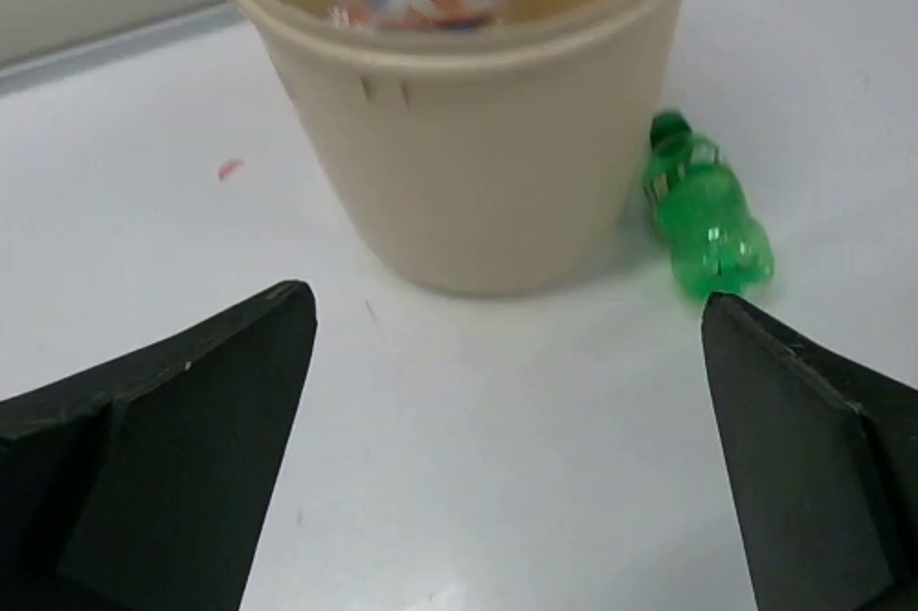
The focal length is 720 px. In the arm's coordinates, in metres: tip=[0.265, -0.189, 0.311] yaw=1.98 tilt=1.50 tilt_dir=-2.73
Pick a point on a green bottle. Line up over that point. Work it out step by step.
Green bottle: at (720, 248)
Spot straight below the gripper: (514, 569)
Error right in the picture ≈ 0.120 m
Error up in the picture ≈ 0.169 m
Picture right, in the arm's axes = (cos(yaw), sin(yaw)) = (cos(1.98), sin(1.98)) = (-0.398, 0.917)
Picture up, in the arm's axes = (-sin(yaw), cos(yaw)) = (-0.917, -0.398)
Move = error right × picture right + error up × picture up = 0.120 × (-0.398, 0.917) + 0.169 × (-0.917, -0.398) = (-0.203, 0.043) m
Target = tip + move = (0.265, -0.189) + (-0.203, 0.043) = (0.062, -0.146) m
Distance to move = √((-0.203)² + 0.043²) = 0.208 m
Lined up already (within 0.02 m)? 0.208 ≥ 0.02, so no
